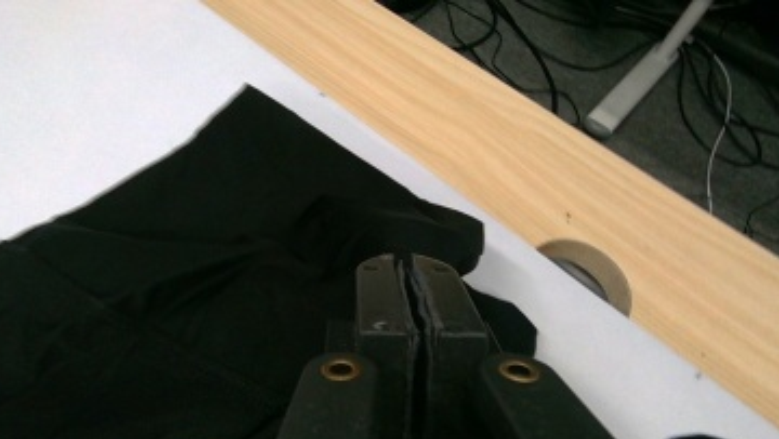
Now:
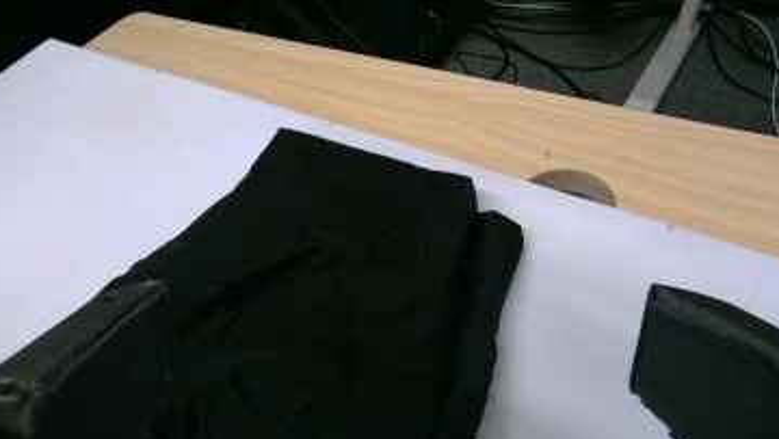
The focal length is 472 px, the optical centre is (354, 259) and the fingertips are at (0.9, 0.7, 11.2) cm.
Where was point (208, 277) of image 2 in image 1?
[93, 286]
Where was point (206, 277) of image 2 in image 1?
[90, 285]
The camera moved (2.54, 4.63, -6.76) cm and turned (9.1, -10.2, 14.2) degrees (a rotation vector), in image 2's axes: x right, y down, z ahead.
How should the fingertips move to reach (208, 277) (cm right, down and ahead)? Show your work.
Same point in image 1: (93, 286)
Lens distortion: small
With the camera's turn undone = (93, 286) rotated by (-9.1, 10.2, -14.2) degrees = (210, 408)
Disparity in y = 408 - 277 = 131 px
Pixels from centre = 408 - 259 = 149 px
Depth = (focal length × move down - pixels from centre × move ahead) / disparity = (472 × 4.63 - 149 × (-6.76)) / 131 = (2185.36 - (-1007.24)) / 131 = 3192.6 / 131 = 24.4 cm
Right of the camera = (x - centre x) × depth / focal length = (208 - 354) × 24.4 / 472 = -7.5 cm
Down from the camera = (y - centre y) × depth / focal length = (277 - 259) × 24.4 / 472 = 0.9 cm
Offset = (right, down, depth) - fingertips = (-7.5, 0.9, 24.4) - (0.9, 0.7, 11.2) = (-8.4, 0.2, 13.2) cm
Between the fingers? no
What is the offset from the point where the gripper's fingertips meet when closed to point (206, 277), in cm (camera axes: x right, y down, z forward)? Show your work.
Same point in image 1: (90, 285)
Lens distortion: small
With the camera's turn undone = (90, 285) rotated by (-9.1, 10.2, -14.2) degrees = (207, 408)
Disparity in y = 408 - 277 = 131 px
Pixels from centre = 408 - 259 = 149 px
Depth = (focal length × move down - pixels from centre × move ahead) / disparity = (472 × 4.63 - 149 × (-6.76)) / 131 = (2185.36 - (-1007.24)) / 131 = 3192.6 / 131 = 24.4 cm
Right of the camera = (x - centre x) × depth / focal length = (206 - 354) × 24.4 / 472 = -7.7 cm
Down from the camera = (y - centre y) × depth / focal length = (277 - 259) × 24.4 / 472 = 0.9 cm
Offset = (right, down, depth) - fingertips = (-7.7, 0.9, 24.4) - (0.9, 0.7, 11.2) = (-8.6, 0.2, 13.2) cm
Between the fingers? no
